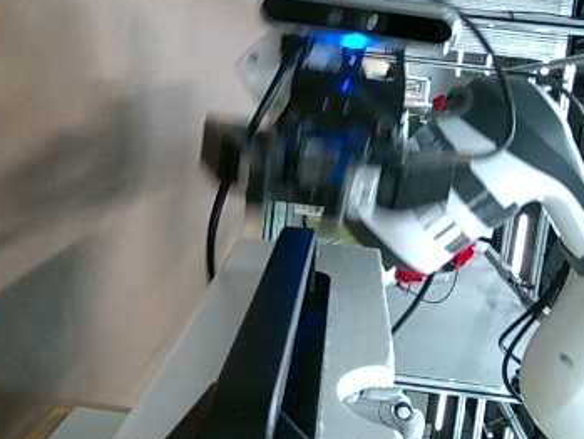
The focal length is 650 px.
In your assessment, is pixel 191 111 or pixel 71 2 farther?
pixel 191 111

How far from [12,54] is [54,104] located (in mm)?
54

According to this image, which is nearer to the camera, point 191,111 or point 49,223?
point 49,223

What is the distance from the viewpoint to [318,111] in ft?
1.13

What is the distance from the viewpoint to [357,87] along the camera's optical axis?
35.6 centimetres

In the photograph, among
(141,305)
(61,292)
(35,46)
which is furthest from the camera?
(141,305)

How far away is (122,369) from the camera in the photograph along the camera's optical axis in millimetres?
552

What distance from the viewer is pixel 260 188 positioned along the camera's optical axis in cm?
33.6

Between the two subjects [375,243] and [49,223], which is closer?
[49,223]

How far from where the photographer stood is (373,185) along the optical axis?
0.34m

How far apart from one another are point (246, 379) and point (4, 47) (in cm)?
23.4

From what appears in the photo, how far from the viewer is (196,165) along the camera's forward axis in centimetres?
72.2

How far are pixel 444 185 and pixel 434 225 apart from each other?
102 mm

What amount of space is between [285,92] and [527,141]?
0.22 m

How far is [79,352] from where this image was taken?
44.7 cm

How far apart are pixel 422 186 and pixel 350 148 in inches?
2.01

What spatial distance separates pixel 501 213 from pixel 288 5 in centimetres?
23.8

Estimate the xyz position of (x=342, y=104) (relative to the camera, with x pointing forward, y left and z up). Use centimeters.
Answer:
(34.9, -2.7, 6.2)

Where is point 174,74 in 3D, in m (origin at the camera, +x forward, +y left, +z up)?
(0.585, 0.108, 0.133)

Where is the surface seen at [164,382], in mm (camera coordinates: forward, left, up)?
(161, 31, -40)

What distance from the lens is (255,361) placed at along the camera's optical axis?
143 mm

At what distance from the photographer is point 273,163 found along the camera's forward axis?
1.078 ft

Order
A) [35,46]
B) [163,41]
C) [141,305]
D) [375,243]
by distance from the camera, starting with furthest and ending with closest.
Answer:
[141,305], [163,41], [375,243], [35,46]
